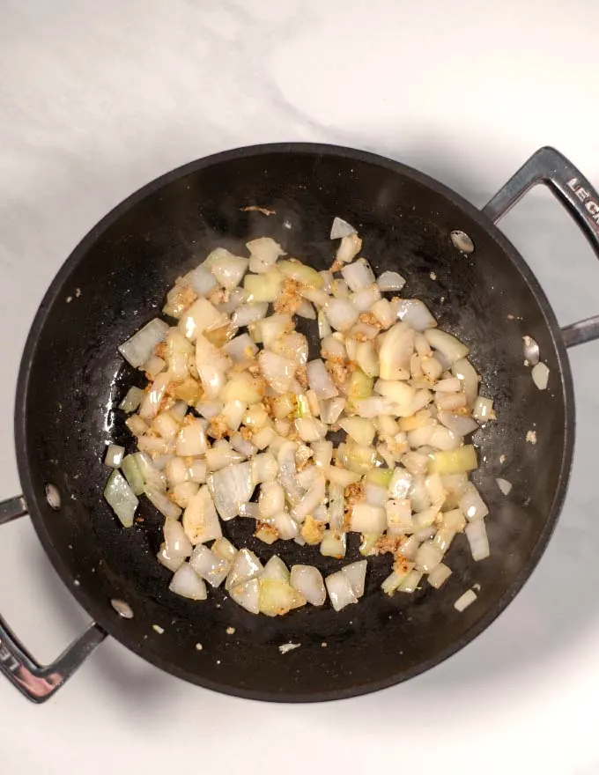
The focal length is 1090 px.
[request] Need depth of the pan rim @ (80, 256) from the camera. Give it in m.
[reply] Around 0.560 metres.
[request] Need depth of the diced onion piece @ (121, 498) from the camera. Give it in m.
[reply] Around 0.611 metres.
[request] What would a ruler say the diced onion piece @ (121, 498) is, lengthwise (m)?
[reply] 0.032 metres.
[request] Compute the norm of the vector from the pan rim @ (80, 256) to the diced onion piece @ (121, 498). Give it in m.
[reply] Approximately 0.140 metres.
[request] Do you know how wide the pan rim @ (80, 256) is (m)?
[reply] About 0.281 metres, judging by the image.
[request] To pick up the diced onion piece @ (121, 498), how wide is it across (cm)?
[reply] It measures about 1.6 centimetres.
